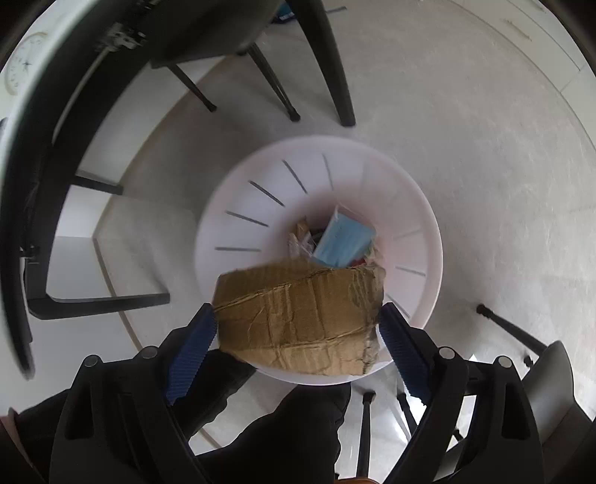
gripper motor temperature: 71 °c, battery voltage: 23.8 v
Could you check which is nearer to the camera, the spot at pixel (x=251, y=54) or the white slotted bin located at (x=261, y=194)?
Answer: white slotted bin located at (x=261, y=194)
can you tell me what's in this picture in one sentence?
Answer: a gripper is holding a crumpled piece of brown cardboard over a white slotted bin on a grey floor, with dark chairs and a table around it.
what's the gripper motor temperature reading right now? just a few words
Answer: 71 °c
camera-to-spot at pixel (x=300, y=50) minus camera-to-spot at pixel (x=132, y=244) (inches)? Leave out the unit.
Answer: -8.5
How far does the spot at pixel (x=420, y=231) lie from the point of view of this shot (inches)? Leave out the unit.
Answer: 8.1
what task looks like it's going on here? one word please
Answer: tidying
